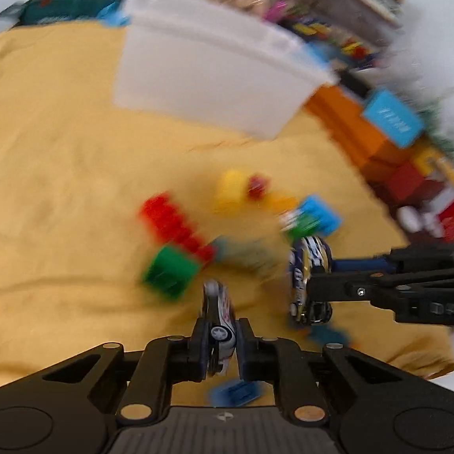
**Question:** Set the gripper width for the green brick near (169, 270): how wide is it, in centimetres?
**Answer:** 3.1 centimetres.

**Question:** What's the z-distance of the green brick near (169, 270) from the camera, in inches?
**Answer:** 7.7 inches.

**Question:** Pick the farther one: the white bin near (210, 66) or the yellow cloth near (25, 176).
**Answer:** The white bin.

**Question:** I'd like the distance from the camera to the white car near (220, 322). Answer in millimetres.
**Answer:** 140 millimetres.

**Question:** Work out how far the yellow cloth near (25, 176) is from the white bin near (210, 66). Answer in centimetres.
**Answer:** 22.7 centimetres.

